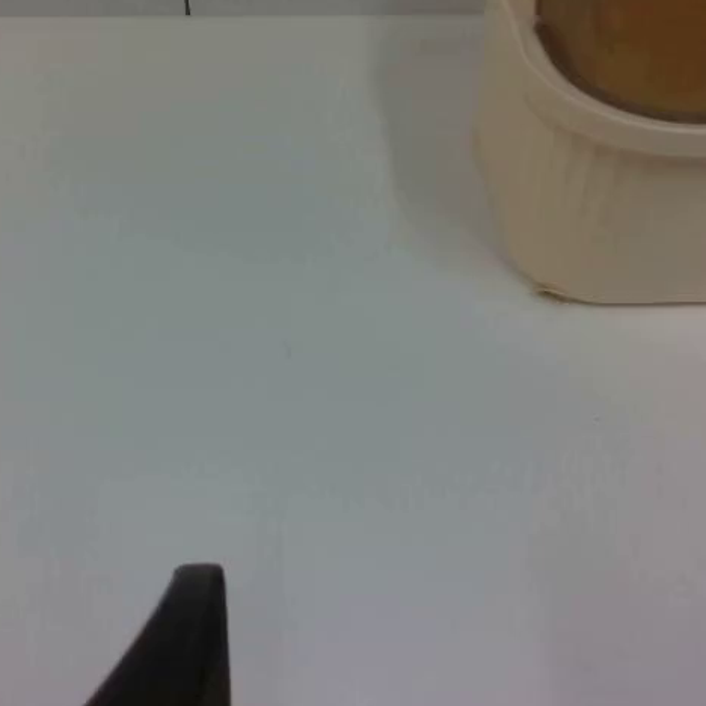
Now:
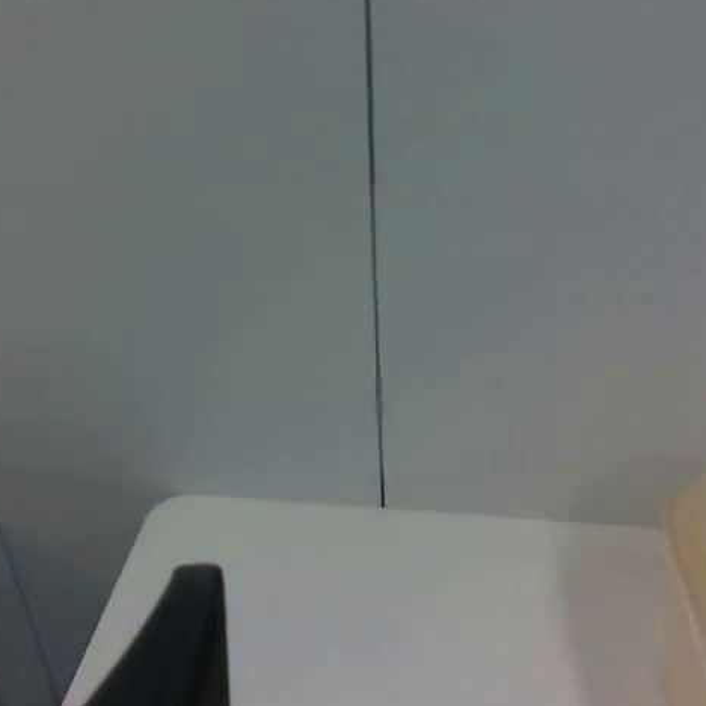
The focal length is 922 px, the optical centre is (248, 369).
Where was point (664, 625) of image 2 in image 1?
[473, 87]
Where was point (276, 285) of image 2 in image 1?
out of view
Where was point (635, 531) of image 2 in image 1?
[449, 14]
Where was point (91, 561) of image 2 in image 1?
out of view
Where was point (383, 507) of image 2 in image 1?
[189, 16]
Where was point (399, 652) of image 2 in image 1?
[204, 131]
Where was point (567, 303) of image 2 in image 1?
out of view
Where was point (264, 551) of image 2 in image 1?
[54, 58]
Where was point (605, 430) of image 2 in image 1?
out of view
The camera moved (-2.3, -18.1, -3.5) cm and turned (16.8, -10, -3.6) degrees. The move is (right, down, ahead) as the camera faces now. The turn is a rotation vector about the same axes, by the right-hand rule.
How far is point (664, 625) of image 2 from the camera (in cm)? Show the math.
Same point in image 1: (473, 87)
Lens distortion: small
With the camera's turn undone = (473, 87) rotated by (-16.8, 10, 3.6) degrees = (649, 378)
Disparity in y = 378 - 625 = -247 px
Pixels from centre = 378 - 369 = 9 px
Depth = (focal length × move down - pixels from centre × move ahead) / disparity = (922 × (-18.1) - 9 × (-3.5)) / (-247) = (-16688.2 - (-31.5)) / (-247) = -16656.7 / (-247) = 67.4 cm
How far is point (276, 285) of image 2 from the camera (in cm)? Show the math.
Same point in image 1: out of view, so can't triangulate
Estimated depth ≈ 71.2 cm
